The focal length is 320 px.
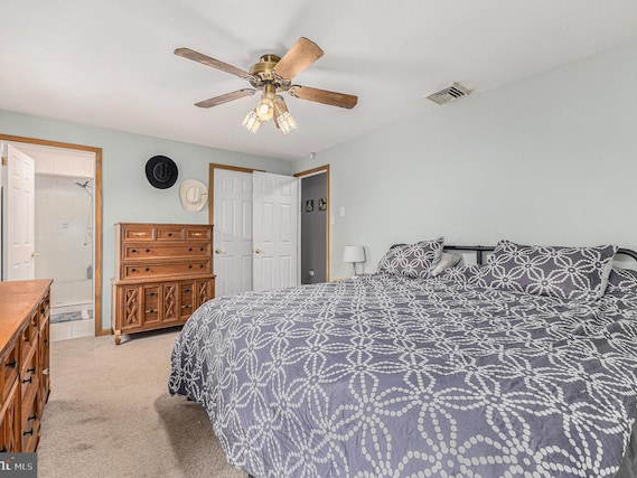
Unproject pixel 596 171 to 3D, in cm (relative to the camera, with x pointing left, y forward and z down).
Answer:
(-192, 224, -46)

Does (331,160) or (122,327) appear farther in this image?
(331,160)

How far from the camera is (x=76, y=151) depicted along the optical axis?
364 cm

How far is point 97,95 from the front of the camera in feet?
9.44

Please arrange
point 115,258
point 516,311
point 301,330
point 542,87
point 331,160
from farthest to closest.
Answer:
point 331,160 → point 115,258 → point 542,87 → point 516,311 → point 301,330

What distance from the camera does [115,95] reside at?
9.44 ft

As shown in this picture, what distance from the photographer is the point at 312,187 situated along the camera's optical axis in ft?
18.1

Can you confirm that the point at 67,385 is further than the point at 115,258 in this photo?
No

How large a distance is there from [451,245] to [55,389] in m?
3.43

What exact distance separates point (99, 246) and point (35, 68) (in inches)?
76.6

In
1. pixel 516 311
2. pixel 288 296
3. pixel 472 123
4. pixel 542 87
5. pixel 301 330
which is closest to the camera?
pixel 301 330

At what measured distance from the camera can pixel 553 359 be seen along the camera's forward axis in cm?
106

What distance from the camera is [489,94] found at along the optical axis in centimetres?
281

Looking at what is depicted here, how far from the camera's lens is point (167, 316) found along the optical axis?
12.0 feet

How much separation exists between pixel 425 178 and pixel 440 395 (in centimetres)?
279

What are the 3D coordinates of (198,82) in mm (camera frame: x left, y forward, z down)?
(977, 2634, -1278)

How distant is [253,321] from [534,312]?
144 centimetres

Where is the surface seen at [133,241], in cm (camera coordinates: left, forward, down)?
(202, 353, 2)

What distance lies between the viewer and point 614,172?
7.09ft

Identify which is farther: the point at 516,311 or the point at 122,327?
the point at 122,327

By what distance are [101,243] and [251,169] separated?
2.17 metres

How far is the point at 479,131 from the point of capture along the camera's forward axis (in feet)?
9.49

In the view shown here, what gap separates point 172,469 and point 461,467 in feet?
4.80
